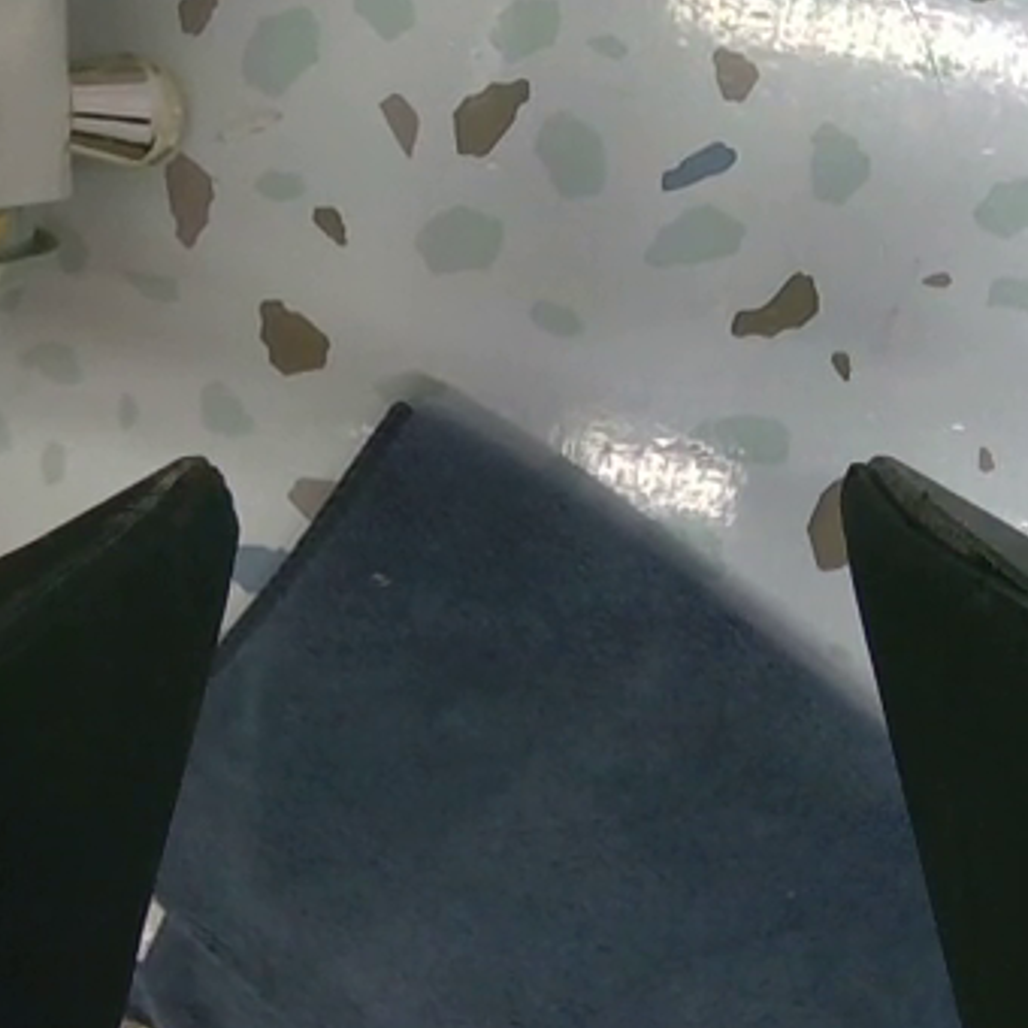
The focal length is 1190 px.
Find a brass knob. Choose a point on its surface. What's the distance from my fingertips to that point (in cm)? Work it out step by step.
Where the fingertips would meet: at (532, 485), depth ≈ 14.9 cm
Brass knob: at (122, 113), depth ≈ 25.5 cm
Ahead = object depth - fingertip depth = 25.5 - 14.9 = 10.6 cm
Right of the fingertips ≈ -8.9 cm
Down from the fingertips ≈ -6.7 cm
Total distance = √(ahead² + right² + down²) = √(10.6² + (-8.9)² + (-6.7)²) = 15.4 cm
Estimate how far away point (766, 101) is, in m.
0.240
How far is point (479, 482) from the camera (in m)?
0.253
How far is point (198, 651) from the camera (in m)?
0.135
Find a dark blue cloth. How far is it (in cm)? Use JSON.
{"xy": [551, 778], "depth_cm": 26.4}
